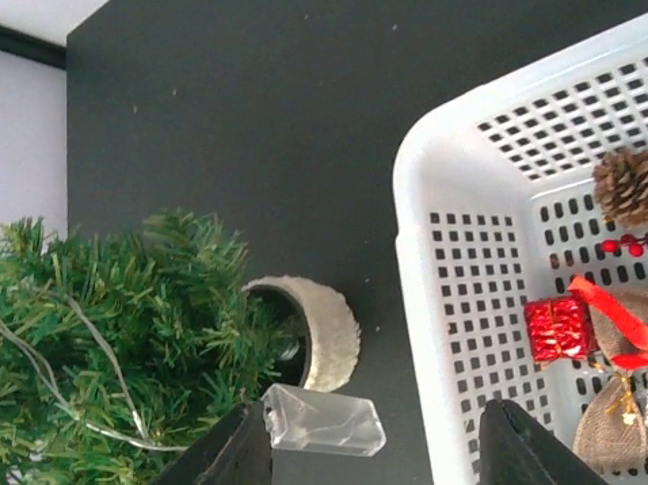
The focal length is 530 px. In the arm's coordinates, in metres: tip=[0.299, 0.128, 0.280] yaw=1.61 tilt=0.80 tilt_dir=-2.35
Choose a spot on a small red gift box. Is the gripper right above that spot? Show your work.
Small red gift box: at (559, 327)
Spot straight below the gripper: (625, 339)
Offset right in the image ≈ -0.035 m
Offset up in the image ≈ 0.005 m
Image right, in the arm's axes = (cos(yaw), sin(yaw)) = (cos(1.61), sin(1.61)) = (-0.039, 0.999)
Image up, in the arm's axes = (-sin(yaw), cos(yaw)) = (-0.999, -0.039)
Move = offset right * image right + offset up * image up = -0.035 * (-0.039, 0.999) + 0.005 * (-0.999, -0.039) = (-0.004, -0.035) m
Goal = tip + move = (0.299, 0.128) + (-0.004, -0.035) = (0.295, 0.093) m
Length of the move = sqrt((-0.004)^2 + (-0.035)^2) = 0.035 m
Lined up (within 0.02 m)? 0.035 >= 0.02, so no
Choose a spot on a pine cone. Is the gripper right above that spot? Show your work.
Pine cone: at (633, 183)
Spot straight below the gripper: (625, 339)
Offset right in the image ≈ 0.008 m
Offset up in the image ≈ 0.083 m
Image right, in the arm's axes = (cos(yaw), sin(yaw)) = (cos(1.61), sin(1.61)) = (-0.039, 0.999)
Image up, in the arm's axes = (-sin(yaw), cos(yaw)) = (-0.999, -0.039)
Move = offset right * image right + offset up * image up = 0.008 * (-0.039, 0.999) + 0.083 * (-0.999, -0.039) = (-0.083, 0.005) m
Goal = tip + move = (0.299, 0.128) + (-0.083, 0.005) = (0.216, 0.133) m
Length of the move = sqrt((-0.083)^2 + 0.005^2) = 0.083 m
Lined up (within 0.02 m)? 0.083 >= 0.02, so no
